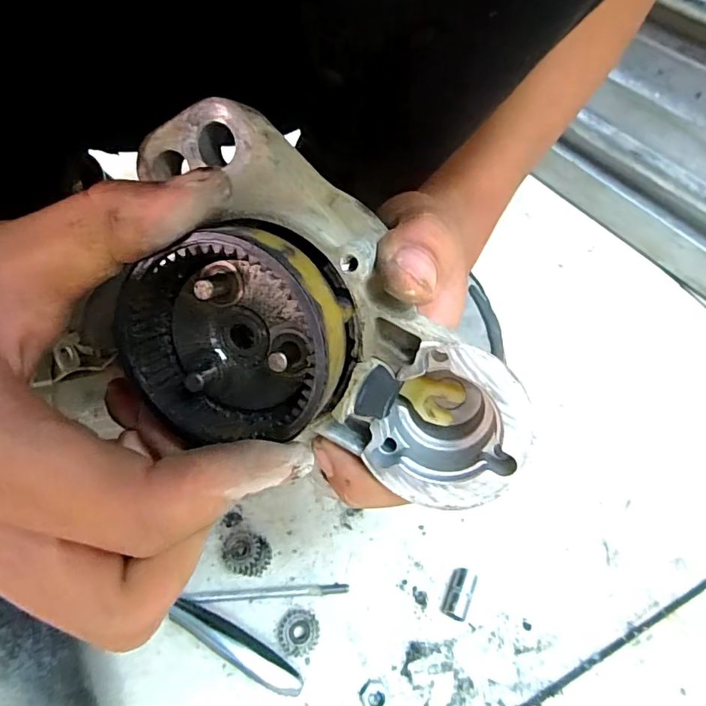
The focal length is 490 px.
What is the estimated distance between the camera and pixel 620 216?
1.527 feet

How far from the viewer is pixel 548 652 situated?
264 mm

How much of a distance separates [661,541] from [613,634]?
7.0cm

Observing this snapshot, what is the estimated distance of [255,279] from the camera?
0.13 m

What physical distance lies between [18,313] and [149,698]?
22.0 centimetres

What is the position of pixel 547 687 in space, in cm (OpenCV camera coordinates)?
(10.0, 17.3, 25.6)

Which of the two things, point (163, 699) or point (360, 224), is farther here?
point (163, 699)

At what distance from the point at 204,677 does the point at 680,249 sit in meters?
0.48

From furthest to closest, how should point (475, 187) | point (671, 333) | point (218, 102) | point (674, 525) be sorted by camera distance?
point (671, 333) → point (674, 525) → point (475, 187) → point (218, 102)

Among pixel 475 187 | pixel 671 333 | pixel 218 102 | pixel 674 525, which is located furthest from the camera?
pixel 671 333

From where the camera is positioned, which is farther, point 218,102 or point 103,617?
point 218,102

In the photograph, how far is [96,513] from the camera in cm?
9.9

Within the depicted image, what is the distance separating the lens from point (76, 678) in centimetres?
21.8

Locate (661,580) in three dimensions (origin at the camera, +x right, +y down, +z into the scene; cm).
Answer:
(18.2, 13.4, 29.1)

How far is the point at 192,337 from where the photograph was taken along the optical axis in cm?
14.1

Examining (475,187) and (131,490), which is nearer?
(131,490)

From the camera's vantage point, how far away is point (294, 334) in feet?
0.43

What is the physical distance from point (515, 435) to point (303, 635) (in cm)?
18.9

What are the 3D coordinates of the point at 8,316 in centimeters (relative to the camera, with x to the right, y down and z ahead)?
(-7.9, -0.8, 11.3)

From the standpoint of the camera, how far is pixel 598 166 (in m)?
0.46

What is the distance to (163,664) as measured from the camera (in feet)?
0.82

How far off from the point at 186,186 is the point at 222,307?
3.5 centimetres

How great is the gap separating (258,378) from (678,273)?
0.44 meters
